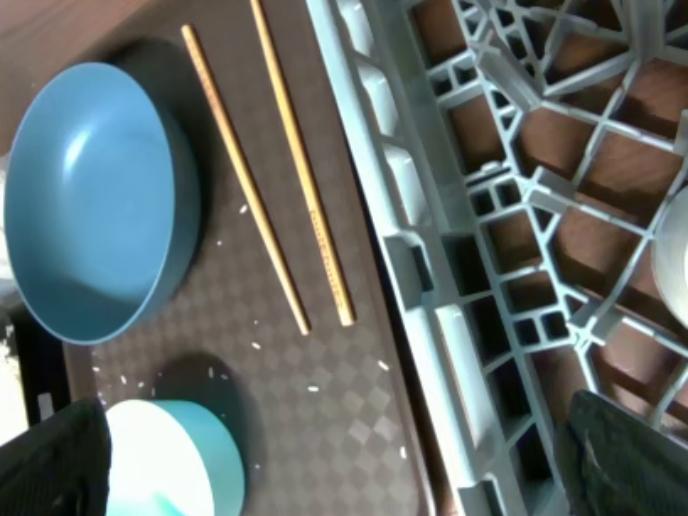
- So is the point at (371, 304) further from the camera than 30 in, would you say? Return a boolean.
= false
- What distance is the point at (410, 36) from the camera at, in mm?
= 286
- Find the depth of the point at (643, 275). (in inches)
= 9.8
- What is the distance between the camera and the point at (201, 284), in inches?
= 15.4
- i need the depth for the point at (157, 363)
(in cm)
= 41.4
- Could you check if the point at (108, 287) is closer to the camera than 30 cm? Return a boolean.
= false
